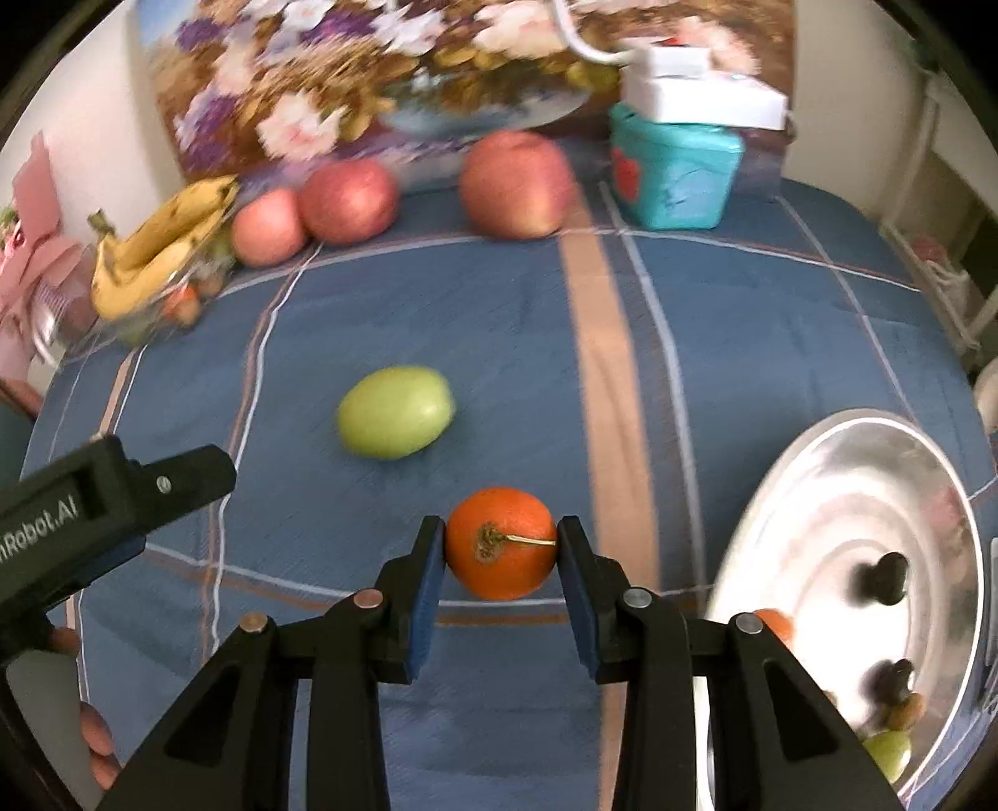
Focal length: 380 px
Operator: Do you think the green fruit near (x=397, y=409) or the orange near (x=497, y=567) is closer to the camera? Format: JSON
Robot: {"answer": "orange"}
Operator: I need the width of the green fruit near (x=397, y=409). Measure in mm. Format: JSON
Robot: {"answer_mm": 51}
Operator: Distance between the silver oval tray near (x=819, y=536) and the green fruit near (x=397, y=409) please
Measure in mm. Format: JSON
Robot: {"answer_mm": 206}
